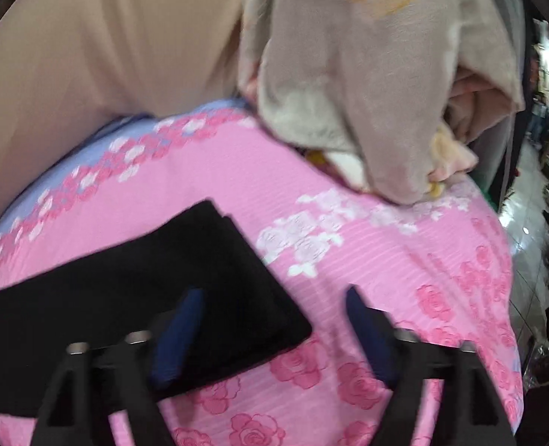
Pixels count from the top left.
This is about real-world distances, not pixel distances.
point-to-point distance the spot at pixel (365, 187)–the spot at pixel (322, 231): 4.8 in
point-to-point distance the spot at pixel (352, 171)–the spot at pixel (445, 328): 8.0 in
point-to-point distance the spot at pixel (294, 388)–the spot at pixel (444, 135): 14.2 in
